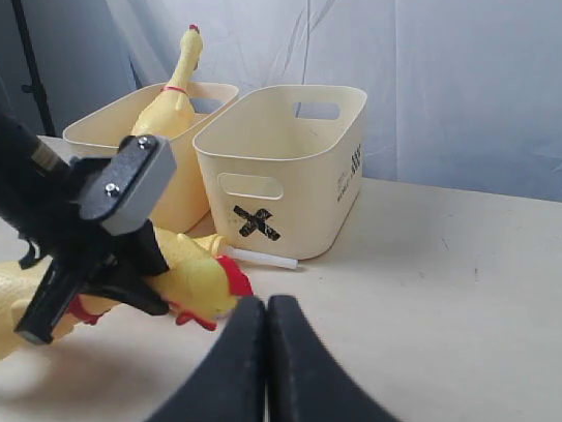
(1) Which is closer to the camera if you compare the spot at (3, 48) and the thin white tube at (263, 261)?
Solution: thin white tube at (263, 261)
(2) Which is closer to the camera if you compare the spot at (348, 173) and the spot at (130, 184)?
Solution: spot at (130, 184)
(3) Which is closer to the camera if you compare the spot at (469, 101) and the spot at (391, 327)?
Solution: spot at (391, 327)
(4) Which is closer to the camera if you compare the spot at (282, 249) and the spot at (42, 163)?
Solution: spot at (42, 163)
